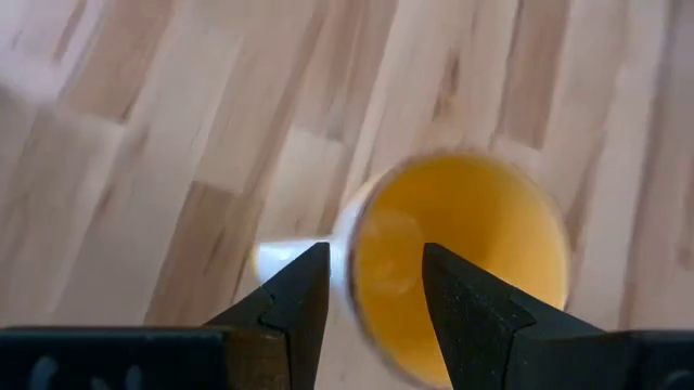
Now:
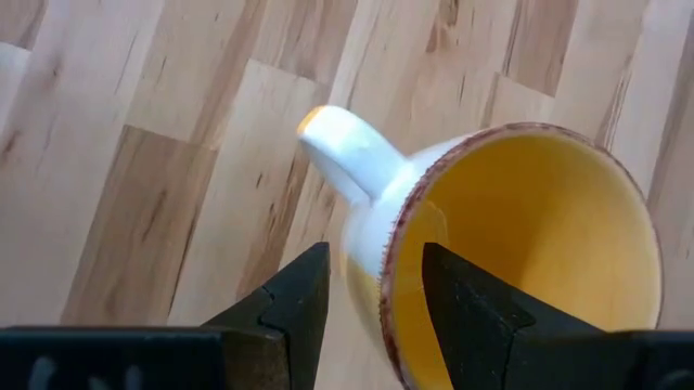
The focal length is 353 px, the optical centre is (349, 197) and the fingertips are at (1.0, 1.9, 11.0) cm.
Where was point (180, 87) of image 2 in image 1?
[236, 149]
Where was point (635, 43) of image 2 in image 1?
[610, 104]
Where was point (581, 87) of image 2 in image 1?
[565, 142]
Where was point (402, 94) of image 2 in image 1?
[413, 153]
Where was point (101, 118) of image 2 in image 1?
[175, 175]
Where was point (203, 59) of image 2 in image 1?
[254, 127]
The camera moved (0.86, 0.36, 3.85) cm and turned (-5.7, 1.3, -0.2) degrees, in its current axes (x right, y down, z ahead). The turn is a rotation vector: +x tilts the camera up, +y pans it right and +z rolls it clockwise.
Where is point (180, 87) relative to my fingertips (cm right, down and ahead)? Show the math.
Match in image 1: (236, 149)
Lens distortion: small
Corrected for the turn = (236, 149) rotated by (5.7, -1.3, 0.2) degrees = (225, 112)
Shift in x = 225 - 180 = 45 px
Pixels from centre = 225 - 349 = -124 px
Depth = (focal length * move right - pixels from centre * move ahead) / shift = (353 * 0.86 - (-124) * 3.85) / 45 = (303.58 - (-477.4)) / 45 = 780.98 / 45 = 17.4 cm
Right of the camera = (x - centre x) * depth / focal length = (180 - 349) * 17.4 / 353 = -8.3 cm
Down from the camera = (y - centre y) * depth / focal length = (87 - 197) * 17.4 / 353 = -5.4 cm
Offset = (right, down, depth) - fingertips = (-8.3, -5.4, 17.4) - (1.0, 1.9, 11.0) = (-9.3, -7.3, 6.4) cm
Between the fingers? no
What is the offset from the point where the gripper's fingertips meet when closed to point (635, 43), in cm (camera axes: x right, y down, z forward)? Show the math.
Match in image 1: (610, 104)
Lens distortion: small
Corrected for the turn = (610, 104) rotated by (5.7, -1.3, 0.2) degrees = (606, 68)
Shift in x = 606 - 635 = -29 px
Pixels from centre = 606 - 349 = 257 px
Depth = (focal length * move right - pixels from centre * move ahead) / shift = (353 * 0.86 - 257 * 3.85) / (-29) = (303.58 - 989.45) / (-29) = -685.87 / (-29) = 23.7 cm
Right of the camera: about 19.6 cm
Down from the camera: about -10.5 cm
Offset = (right, down, depth) - fingertips = (19.6, -10.5, 23.7) - (1.0, 1.9, 11.0) = (18.6, -12.4, 12.7) cm
Between the fingers? no
